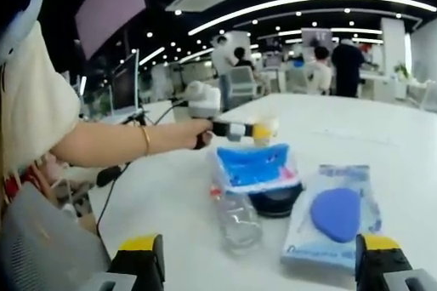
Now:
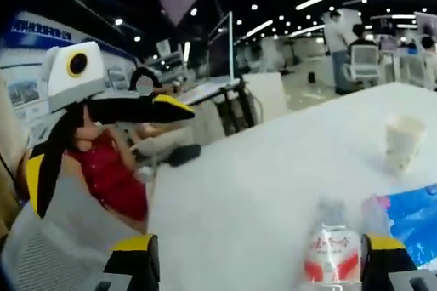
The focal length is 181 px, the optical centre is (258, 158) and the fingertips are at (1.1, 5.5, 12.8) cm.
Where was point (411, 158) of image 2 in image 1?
[270, 139]
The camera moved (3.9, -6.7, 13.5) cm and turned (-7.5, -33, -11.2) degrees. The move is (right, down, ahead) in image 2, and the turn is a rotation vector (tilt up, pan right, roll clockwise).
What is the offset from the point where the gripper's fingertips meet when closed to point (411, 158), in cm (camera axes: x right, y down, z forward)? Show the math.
In image 1: (270, 139)
Lens distortion: significant, but it mostly cancels in the depth
Corrected for the turn = (270, 139) rotated by (7.5, 33, 11.2) degrees = (403, 122)
Disparity in y = 122 - 158 = -36 px
Pixels from centre = 122 - 158 = -36 px
Depth = (focal length * move down - pixels from centre * move ahead) / disparity = (181 * (-6.7) - (-36) * 13.5) / (-36) = (-1212.7 - (-486)) / (-36) = -726.7 / (-36) = 20.2 cm
Right of the camera: about 23.5 cm
Down from the camera: about 0.1 cm
From the fingertips = (right, down, depth) - fingertips = (23.5, 0.1, 20.2) - (1.1, 5.5, 12.8) = (22.4, -5.4, 7.4) cm
Between the fingers? no
